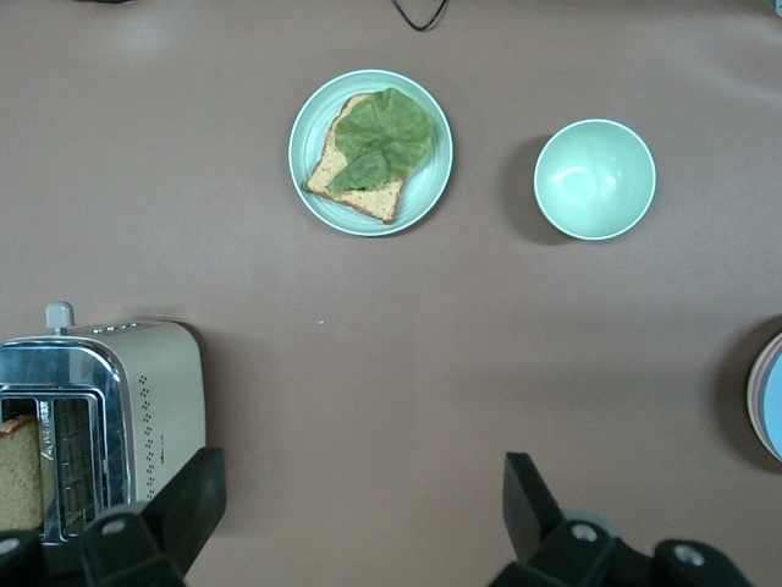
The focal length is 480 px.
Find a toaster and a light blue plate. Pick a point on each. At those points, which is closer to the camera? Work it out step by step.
Toaster: pixel (113, 391), depth ~ 44.6 cm
Light blue plate: pixel (424, 186), depth ~ 58.3 cm
Comparison: 44.6 < 58.3
Answer: toaster
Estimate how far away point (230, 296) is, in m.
0.61
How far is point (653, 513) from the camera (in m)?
0.60
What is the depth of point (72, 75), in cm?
61.0
